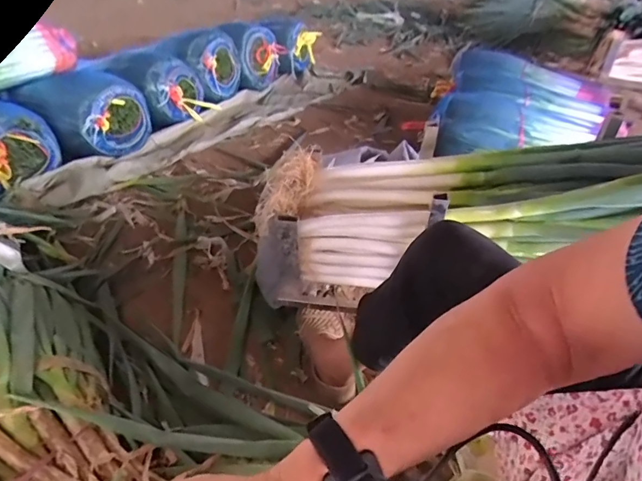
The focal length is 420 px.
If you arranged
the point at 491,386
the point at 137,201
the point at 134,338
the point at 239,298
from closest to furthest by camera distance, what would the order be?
1. the point at 491,386
2. the point at 134,338
3. the point at 239,298
4. the point at 137,201

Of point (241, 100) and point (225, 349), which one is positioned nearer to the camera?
point (225, 349)

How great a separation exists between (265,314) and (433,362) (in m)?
0.787

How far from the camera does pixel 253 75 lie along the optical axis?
215.3 centimetres

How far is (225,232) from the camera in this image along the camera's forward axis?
1283 millimetres

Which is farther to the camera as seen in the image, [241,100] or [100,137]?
[241,100]

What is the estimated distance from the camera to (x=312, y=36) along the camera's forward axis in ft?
7.760

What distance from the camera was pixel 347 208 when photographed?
2.887 feet

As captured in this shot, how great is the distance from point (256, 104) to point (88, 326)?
56.30 inches

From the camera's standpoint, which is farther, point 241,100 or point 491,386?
point 241,100

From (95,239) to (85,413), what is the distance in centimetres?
70.8

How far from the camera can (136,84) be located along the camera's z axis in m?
1.584

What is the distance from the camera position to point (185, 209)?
136.6cm

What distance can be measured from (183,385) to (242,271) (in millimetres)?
365

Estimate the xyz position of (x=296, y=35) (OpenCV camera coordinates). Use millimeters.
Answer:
(-134, -1104, 2294)

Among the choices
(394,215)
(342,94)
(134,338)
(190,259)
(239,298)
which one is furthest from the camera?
(342,94)

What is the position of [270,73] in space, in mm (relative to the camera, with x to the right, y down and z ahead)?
(-266, -883, 2249)

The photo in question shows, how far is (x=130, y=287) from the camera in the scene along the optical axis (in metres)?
1.088

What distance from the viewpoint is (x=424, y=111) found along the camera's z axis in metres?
2.452

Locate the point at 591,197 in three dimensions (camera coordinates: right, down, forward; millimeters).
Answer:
(410, -65, 641)

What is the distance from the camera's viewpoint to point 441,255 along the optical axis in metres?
0.528

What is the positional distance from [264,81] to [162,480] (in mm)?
1992

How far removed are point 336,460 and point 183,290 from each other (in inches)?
35.71
